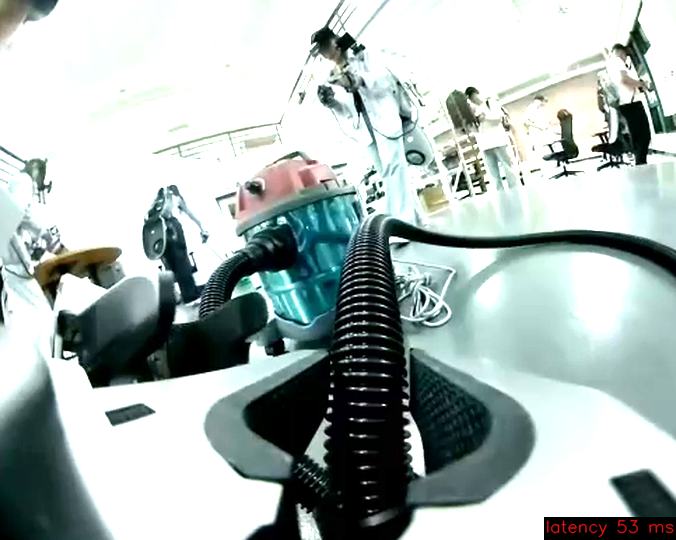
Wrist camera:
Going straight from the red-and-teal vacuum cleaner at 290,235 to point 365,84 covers 122.8 cm.
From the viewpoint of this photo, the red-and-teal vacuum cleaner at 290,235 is 41.3 cm away.
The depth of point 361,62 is 97.1 cm.
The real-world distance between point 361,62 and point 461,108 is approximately 166.5 cm.
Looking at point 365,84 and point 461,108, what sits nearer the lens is point 365,84.
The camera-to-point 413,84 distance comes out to 186.2 cm.
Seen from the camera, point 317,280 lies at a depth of 44.4 cm.
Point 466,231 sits 85.9 cm from the camera.
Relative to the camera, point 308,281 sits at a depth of 44.4 cm.
